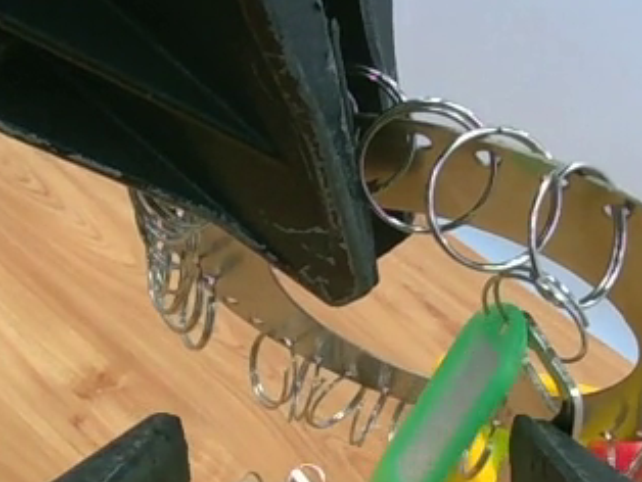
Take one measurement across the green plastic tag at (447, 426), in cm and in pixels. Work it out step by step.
True size ≈ 1.2 cm
Opposite edges: (413, 404), (471, 442)
Apparent size = √((471 - 413)² + (442 - 404)²) = 69 px
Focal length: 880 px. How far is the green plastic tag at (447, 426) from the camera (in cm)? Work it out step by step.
Distance = focal length × true size / apparent size = 880 × 1.2 / 69 = 15.3 cm
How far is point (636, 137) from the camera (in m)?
0.710
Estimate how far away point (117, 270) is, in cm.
54.1
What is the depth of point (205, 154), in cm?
14.8
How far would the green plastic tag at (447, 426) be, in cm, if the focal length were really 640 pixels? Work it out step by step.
Distance = focal length × true size / apparent size = 640 × 1.2 / 69 = 11.1 cm
